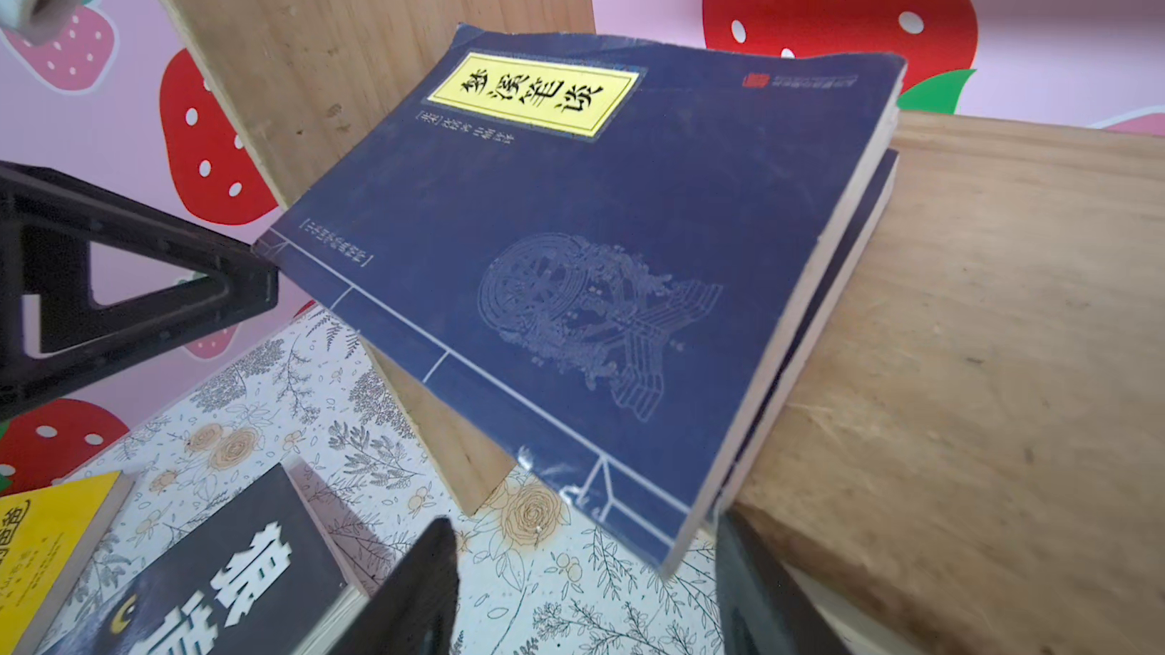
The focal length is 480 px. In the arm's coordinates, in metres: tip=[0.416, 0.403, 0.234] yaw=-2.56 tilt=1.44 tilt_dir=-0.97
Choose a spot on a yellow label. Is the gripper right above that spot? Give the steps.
Yellow label: pixel (563, 97)
Where the gripper would land: (582, 546)
Gap right in the image ≈ 0.000 m
Gap up in the image ≈ 0.124 m
Image right, in the arm's axes = (cos(yaw), sin(yaw)) = (cos(-2.56), sin(-2.56)) = (-0.836, -0.549)
Image up, in the arm's axes = (-sin(yaw), cos(yaw)) = (0.549, -0.836)
Move = gap right * image right + gap up * image up = 0.000 * (-0.836, -0.549) + 0.124 * (0.549, -0.836) = (0.068, -0.104) m
Goal = tip + move = (0.416, 0.403) + (0.068, -0.104) = (0.484, 0.299) m
Distance to move = sqrt(0.068^2 + (-0.104)^2) = 0.124 m
Lined up (within 0.02 m)? 0.124 >= 0.02, so no
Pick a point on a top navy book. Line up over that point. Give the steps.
Top navy book: pixel (573, 234)
Where the gripper would land: (582, 546)
Gap right in the image ≈ 0.002 m
Gap up in the image ≈ 0.065 m
Image right, in the arm's axes = (cos(yaw), sin(yaw)) = (cos(-2.56), sin(-2.56)) = (-0.836, -0.549)
Image up, in the arm's axes = (-sin(yaw), cos(yaw)) = (0.549, -0.836)
Move = gap right * image right + gap up * image up = 0.002 * (-0.836, -0.549) + 0.065 * (0.549, -0.836) = (0.034, -0.055) m
Goal = tip + move = (0.416, 0.403) + (0.034, -0.055) = (0.450, 0.348) m
Distance to move = sqrt(0.034^2 + (-0.055)^2) = 0.065 m
Lined up already (within 0.02 m)? 0.065 >= 0.02, so no
